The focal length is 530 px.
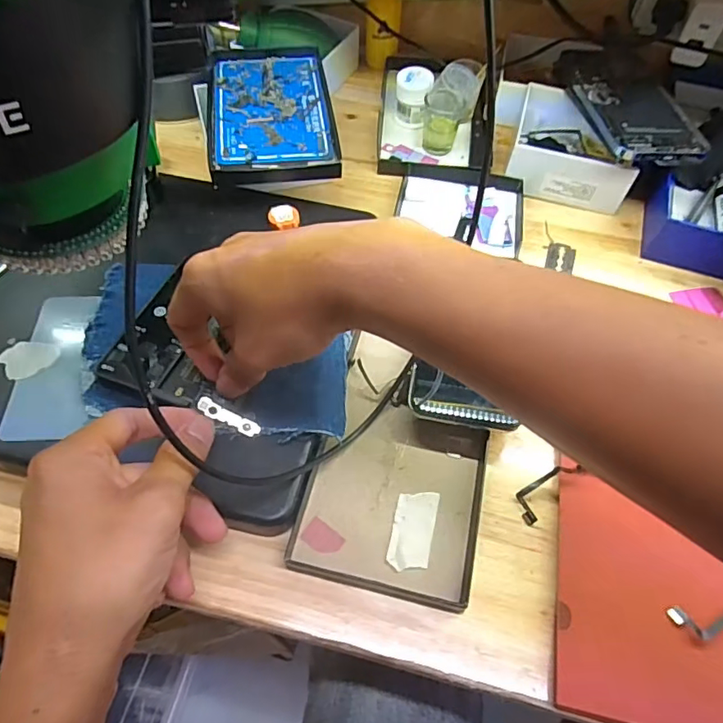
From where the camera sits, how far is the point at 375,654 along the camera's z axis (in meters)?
0.268

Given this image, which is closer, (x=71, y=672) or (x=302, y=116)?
(x=71, y=672)

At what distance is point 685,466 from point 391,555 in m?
0.173

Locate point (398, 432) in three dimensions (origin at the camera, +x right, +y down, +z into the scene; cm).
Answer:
(2.4, 4.5, 33.6)

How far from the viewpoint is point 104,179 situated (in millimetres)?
199

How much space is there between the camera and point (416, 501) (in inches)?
12.27

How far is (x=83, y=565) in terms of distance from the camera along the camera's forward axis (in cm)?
20.7

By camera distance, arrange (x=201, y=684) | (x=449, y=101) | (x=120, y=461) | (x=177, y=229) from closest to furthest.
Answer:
1. (x=120, y=461)
2. (x=177, y=229)
3. (x=449, y=101)
4. (x=201, y=684)

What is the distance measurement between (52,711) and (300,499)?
139 mm

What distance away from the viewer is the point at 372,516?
1.003 ft

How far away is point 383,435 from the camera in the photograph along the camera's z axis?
13.14 inches

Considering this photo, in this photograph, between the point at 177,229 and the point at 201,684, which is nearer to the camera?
the point at 177,229

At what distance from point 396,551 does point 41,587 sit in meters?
0.171

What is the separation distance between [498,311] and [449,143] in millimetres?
350

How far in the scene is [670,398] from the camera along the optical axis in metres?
0.162

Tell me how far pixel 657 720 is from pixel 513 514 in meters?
0.113

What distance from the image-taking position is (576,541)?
0.294 m

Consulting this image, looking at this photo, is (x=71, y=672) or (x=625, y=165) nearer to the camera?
(x=71, y=672)

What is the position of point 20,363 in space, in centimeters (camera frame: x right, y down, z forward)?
(-21.1, 0.1, 32.7)

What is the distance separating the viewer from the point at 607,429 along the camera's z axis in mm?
174

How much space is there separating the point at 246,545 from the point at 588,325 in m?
0.216

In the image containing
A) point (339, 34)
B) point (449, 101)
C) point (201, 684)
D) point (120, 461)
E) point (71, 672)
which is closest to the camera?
point (71, 672)

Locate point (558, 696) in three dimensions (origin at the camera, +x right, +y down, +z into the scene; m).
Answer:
(0.097, 0.165, 0.259)
